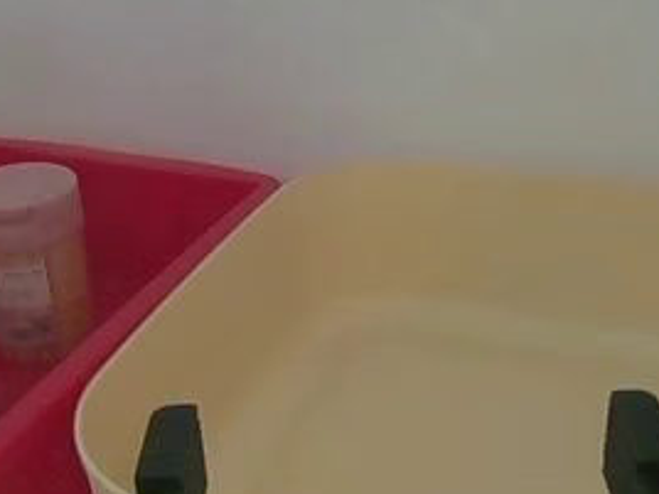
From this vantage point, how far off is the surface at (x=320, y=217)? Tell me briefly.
About 449 mm.
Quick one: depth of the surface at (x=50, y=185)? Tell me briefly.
Roughly 419 mm.
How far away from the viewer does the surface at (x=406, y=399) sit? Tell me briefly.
Depth: 419 mm.
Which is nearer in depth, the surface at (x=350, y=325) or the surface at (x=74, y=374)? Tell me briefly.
The closer one is the surface at (x=74, y=374).
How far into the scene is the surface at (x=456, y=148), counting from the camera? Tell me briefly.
Roughly 463 mm from the viewpoint.
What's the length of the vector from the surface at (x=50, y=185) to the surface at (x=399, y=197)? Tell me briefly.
Somewhere around 158 mm.
